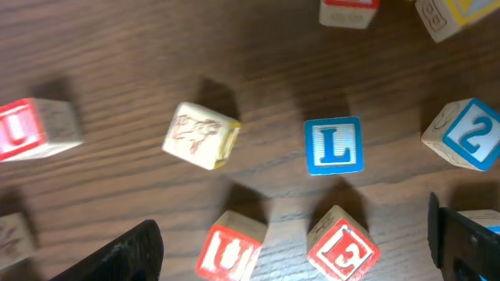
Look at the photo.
How far should the jaws open to grab the blue cube at x=332, y=134, in mm?
30
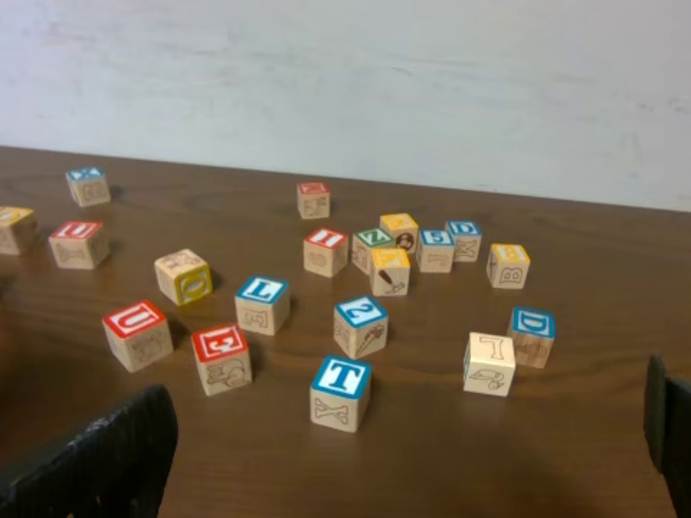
How far should the jaws open to grab the cube at x=340, y=390, in mm?
34
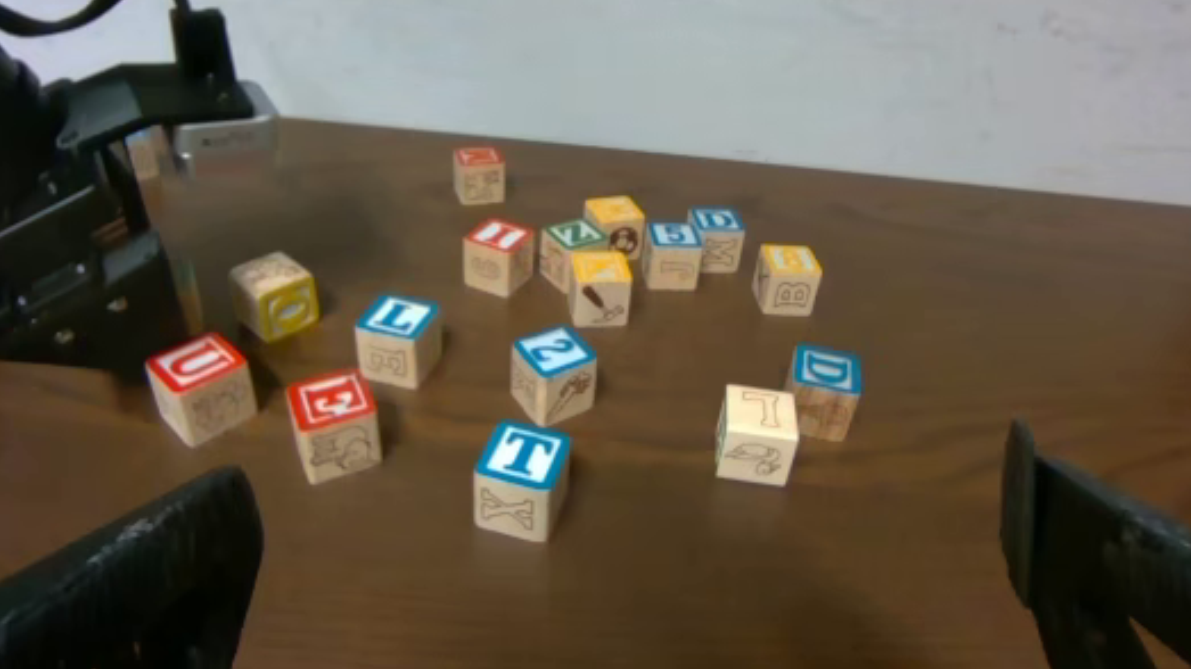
How far should the jaws open to grab the red-lettered block at x=201, y=381, in mm?
37
